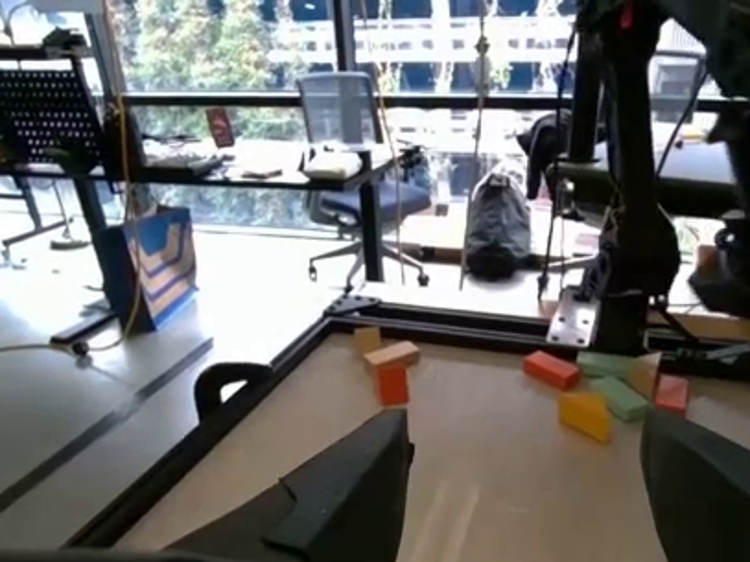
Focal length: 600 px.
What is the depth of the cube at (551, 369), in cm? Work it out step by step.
Physical span ~ 6.2 cm
Endpoints: (526, 359), (577, 381)
Span in pixels = sqrt((577 - 526)**2 + (381 - 359)**2) = 56 px
Distance from the camera = focal length * physical span / span in pixels = 600 * 6.2 / 56 = 66.4 cm
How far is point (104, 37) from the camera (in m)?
3.128
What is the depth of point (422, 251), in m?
3.384
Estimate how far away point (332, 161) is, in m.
2.137
